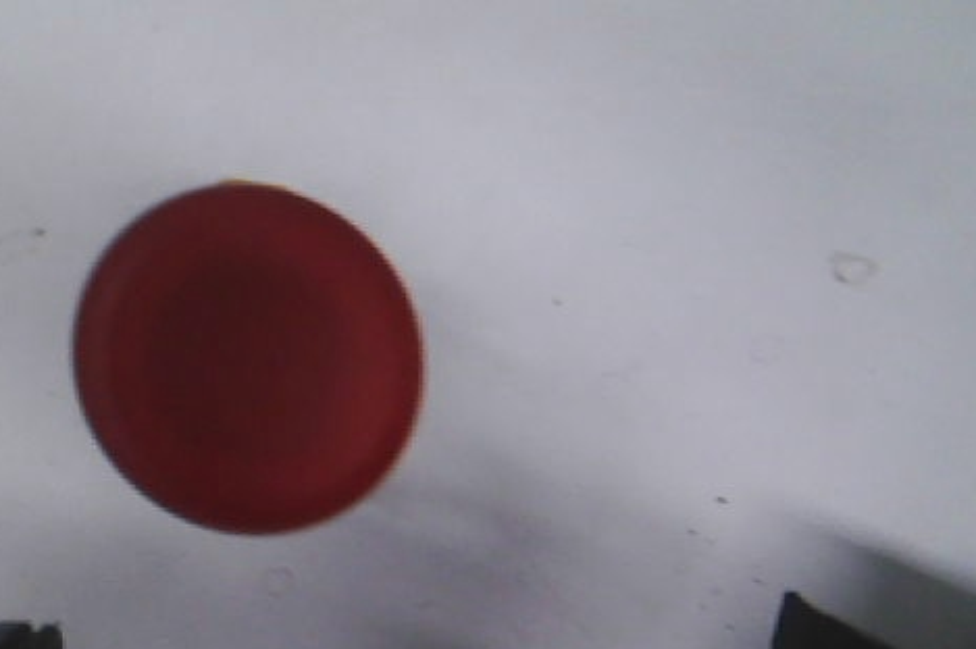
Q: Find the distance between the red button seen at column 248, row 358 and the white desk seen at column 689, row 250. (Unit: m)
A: around 0.112m
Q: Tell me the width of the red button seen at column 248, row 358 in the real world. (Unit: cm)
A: around 3.8cm
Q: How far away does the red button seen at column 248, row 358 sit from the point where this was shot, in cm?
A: around 10.9cm
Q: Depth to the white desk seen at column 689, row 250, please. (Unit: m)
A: around 0.193m
